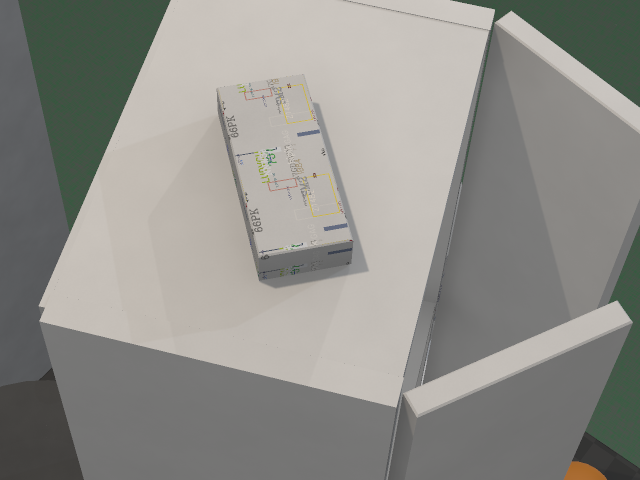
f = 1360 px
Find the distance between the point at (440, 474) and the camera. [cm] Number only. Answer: 70.6
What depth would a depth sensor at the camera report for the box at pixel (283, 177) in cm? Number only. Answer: 67.3
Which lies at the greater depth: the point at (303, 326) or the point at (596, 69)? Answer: point at (596, 69)
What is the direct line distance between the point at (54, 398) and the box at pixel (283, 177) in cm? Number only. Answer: 67.9
